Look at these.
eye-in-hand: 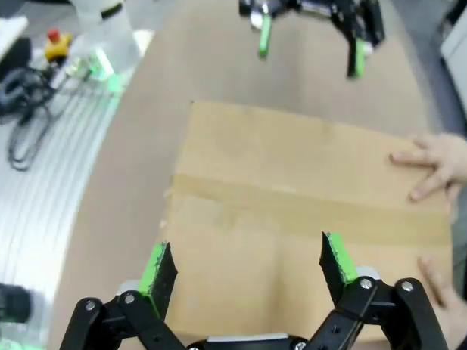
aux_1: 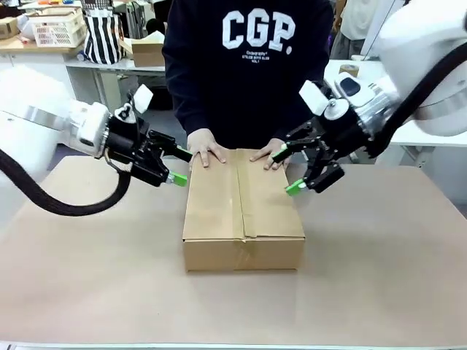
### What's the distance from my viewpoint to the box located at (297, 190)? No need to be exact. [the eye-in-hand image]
The box located at (297, 190) sits 274 millimeters from the camera.

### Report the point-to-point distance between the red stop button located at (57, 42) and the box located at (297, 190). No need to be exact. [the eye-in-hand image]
The distance separating the red stop button located at (57, 42) and the box located at (297, 190) is roughly 771 millimeters.

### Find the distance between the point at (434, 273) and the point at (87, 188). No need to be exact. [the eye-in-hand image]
The real-world distance between the point at (434, 273) and the point at (87, 188) is approximately 468 millimeters.

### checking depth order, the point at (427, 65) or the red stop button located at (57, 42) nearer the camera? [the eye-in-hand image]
When the point at (427, 65) and the red stop button located at (57, 42) are compared by distance to the camera, the closer is the red stop button located at (57, 42).

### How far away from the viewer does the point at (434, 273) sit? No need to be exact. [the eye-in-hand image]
From the look of it, the point at (434, 273) is 234 millimeters from the camera.

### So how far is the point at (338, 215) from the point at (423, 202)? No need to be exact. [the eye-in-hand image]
distance from the point at (338, 215) to the point at (423, 202) is roughly 125 millimeters

